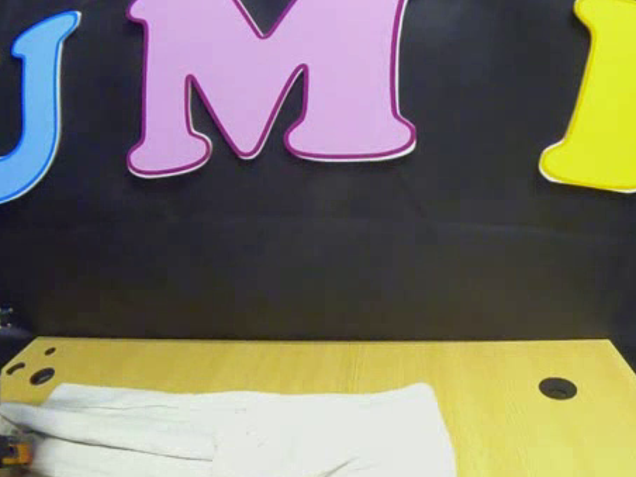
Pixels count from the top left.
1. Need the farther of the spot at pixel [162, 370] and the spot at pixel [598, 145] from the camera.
the spot at pixel [162, 370]
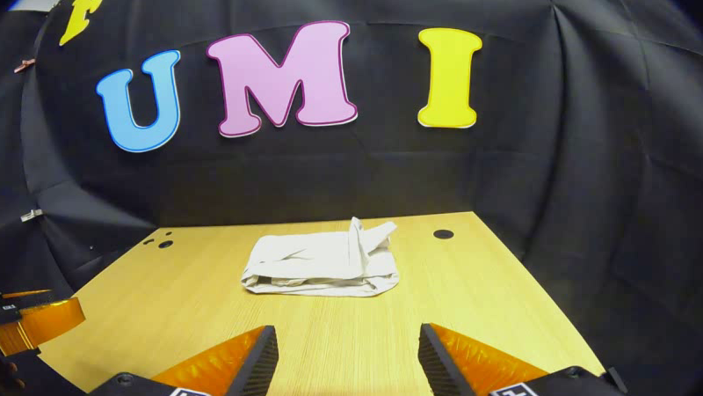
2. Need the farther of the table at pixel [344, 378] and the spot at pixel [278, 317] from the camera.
the spot at pixel [278, 317]
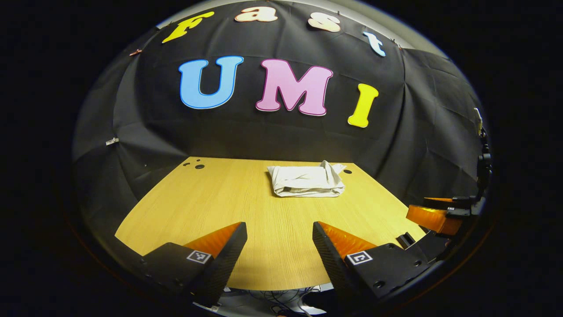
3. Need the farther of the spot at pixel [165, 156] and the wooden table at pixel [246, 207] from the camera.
the spot at pixel [165, 156]
